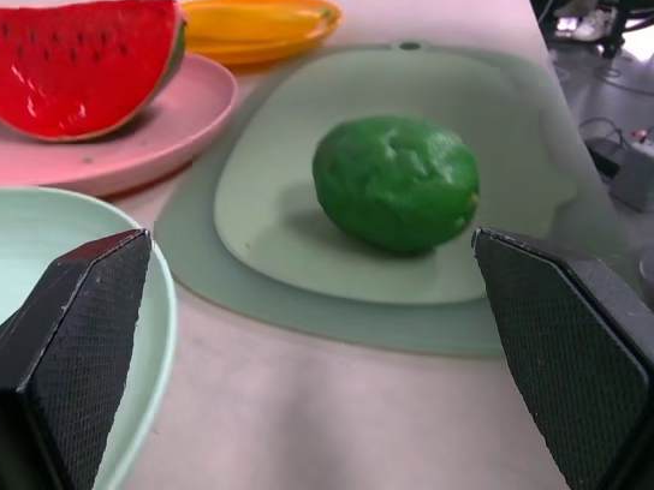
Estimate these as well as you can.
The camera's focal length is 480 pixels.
**From where this photo was taken, how far away is the green fruit? Tell me briefly.**
The green fruit appears at a camera distance of 17.2 cm.

**For my lab report, what is the width of the green fruit? Tell me briefly.**
In reality, the green fruit is 6.4 cm wide.

